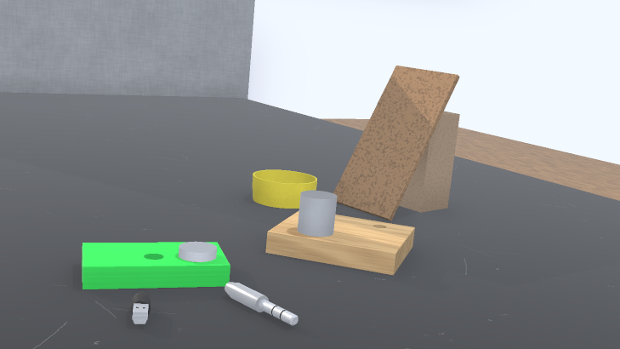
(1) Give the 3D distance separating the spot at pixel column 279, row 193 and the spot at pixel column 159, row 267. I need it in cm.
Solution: 23.7
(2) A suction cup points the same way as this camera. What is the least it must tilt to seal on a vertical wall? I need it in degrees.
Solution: 11
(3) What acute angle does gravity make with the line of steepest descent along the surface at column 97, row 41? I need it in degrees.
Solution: 0
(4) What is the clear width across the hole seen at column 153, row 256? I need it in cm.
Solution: 1.3
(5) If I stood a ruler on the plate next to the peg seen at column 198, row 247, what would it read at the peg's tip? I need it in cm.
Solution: 0.6
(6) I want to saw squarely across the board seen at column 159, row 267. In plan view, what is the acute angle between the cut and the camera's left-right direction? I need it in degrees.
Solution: 73
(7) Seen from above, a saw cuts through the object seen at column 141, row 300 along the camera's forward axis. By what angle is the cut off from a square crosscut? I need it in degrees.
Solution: 80
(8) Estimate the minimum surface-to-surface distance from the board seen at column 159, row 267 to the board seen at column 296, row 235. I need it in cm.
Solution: 4.5
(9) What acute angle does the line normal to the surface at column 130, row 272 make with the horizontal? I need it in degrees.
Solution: 0
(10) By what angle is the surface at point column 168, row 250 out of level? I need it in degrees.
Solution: 0
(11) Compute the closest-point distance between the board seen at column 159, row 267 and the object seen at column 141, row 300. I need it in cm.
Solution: 2.9
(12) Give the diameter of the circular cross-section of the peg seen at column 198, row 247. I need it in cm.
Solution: 2.4
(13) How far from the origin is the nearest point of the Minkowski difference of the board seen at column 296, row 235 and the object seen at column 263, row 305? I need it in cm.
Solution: 9.2
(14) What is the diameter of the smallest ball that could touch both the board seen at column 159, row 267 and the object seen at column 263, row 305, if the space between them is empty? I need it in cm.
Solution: 1.4
